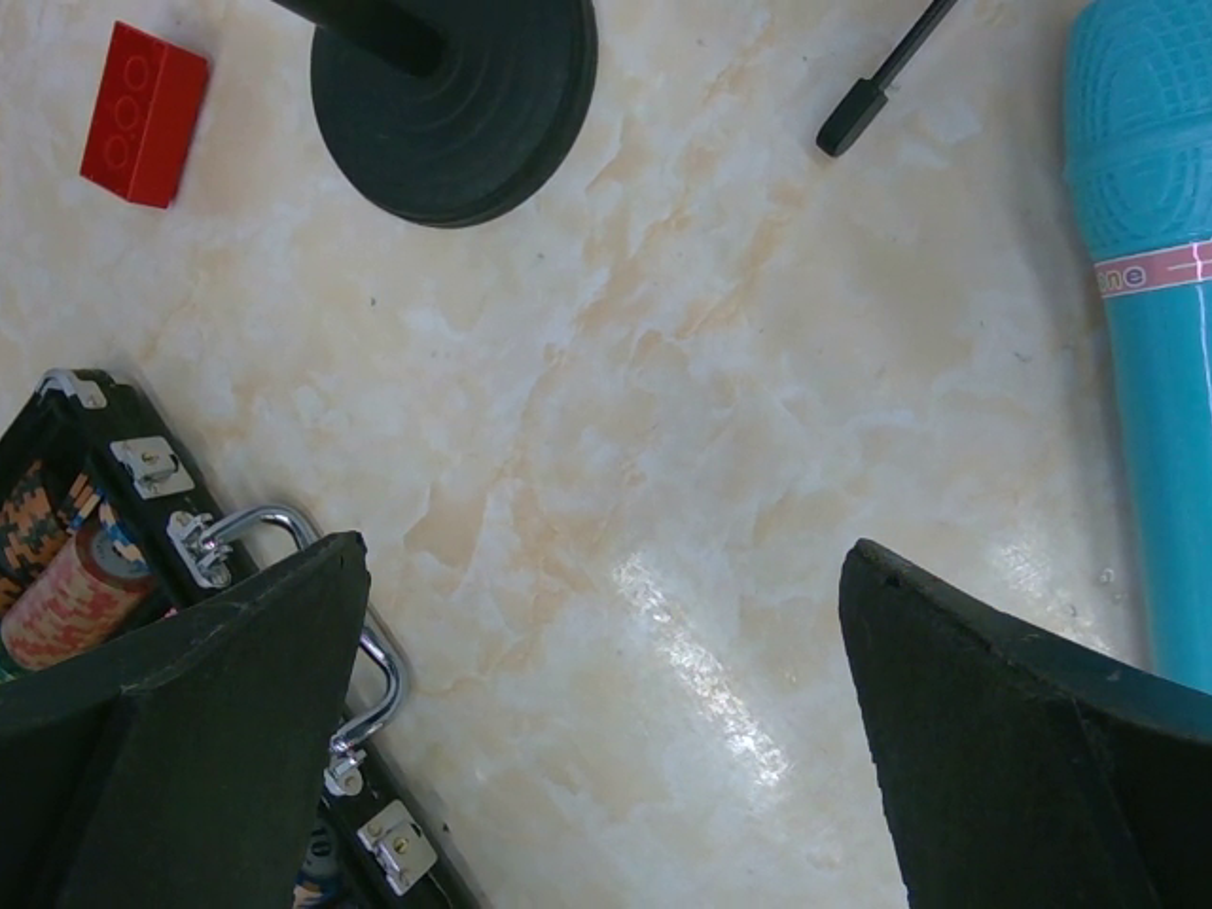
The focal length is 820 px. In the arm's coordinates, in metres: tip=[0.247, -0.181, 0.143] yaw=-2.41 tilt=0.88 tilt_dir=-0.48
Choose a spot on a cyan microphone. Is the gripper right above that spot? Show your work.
Cyan microphone: at (1201, 379)
Where the gripper would land: (749, 490)
Offset right in the image ~ 0.115 m
Offset up in the image ~ 0.034 m
Image right, in the arm's axes = (cos(yaw), sin(yaw)) = (cos(-2.41), sin(-2.41)) = (-0.744, -0.668)
Image up, in the arm's axes = (-sin(yaw), cos(yaw)) = (0.668, -0.744)
Move = offset right * image right + offset up * image up = 0.115 * (-0.744, -0.668) + 0.034 * (0.668, -0.744) = (-0.063, -0.102) m
New position = tip + move = (0.247, -0.181) + (-0.063, -0.102) = (0.184, -0.283) m
Distance to move = sqrt((-0.063)**2 + (-0.102)**2) = 0.120 m
Lined up (within 0.02 m)? 0.120 >= 0.02, so no
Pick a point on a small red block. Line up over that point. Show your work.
Small red block: at (144, 114)
Where the gripper would land: (749, 490)
Offset right in the image ~ -0.236 m
Offset up in the image ~ 0.143 m
Image right, in the arm's axes = (cos(yaw), sin(yaw)) = (cos(-2.41), sin(-2.41)) = (-0.744, -0.668)
Image up, in the arm's axes = (-sin(yaw), cos(yaw)) = (0.668, -0.744)
Move = offset right * image right + offset up * image up = -0.236 * (-0.744, -0.668) + 0.143 * (0.668, -0.744) = (0.271, 0.051) m
New position = tip + move = (0.247, -0.181) + (0.271, 0.051) = (0.518, -0.130) m
Distance to move = sqrt(0.271**2 + 0.051**2) = 0.276 m
Lined up to begin with (within 0.02 m)? 0.276 >= 0.02, so no
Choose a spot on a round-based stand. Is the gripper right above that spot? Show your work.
Round-based stand: at (457, 95)
Where the gripper would land: (749, 490)
Offset right in the image ~ -0.094 m
Offset up in the image ~ 0.132 m
Image right, in the arm's axes = (cos(yaw), sin(yaw)) = (cos(-2.41), sin(-2.41)) = (-0.744, -0.668)
Image up, in the arm's axes = (-sin(yaw), cos(yaw)) = (0.668, -0.744)
Move = offset right * image right + offset up * image up = -0.094 * (-0.744, -0.668) + 0.132 * (0.668, -0.744) = (0.158, -0.035) m
New position = tip + move = (0.247, -0.181) + (0.158, -0.035) = (0.405, -0.216) m
Distance to move = sqrt(0.158**2 + (-0.035)**2) = 0.162 m
Lined up (within 0.02 m)? 0.162 >= 0.02, so no
